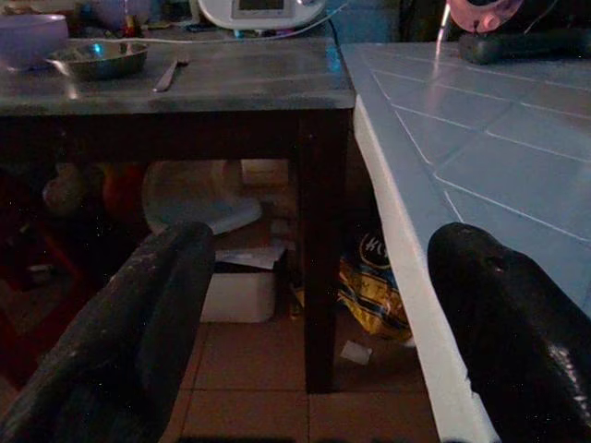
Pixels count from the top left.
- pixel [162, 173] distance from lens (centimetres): 103.3
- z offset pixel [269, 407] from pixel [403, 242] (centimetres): 60.6
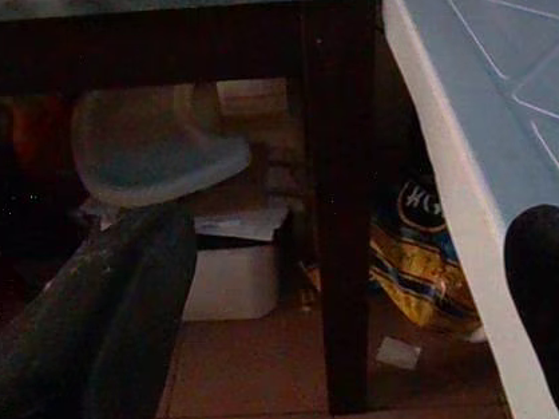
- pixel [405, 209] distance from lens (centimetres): 89.6
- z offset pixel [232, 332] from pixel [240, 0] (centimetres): 56.1
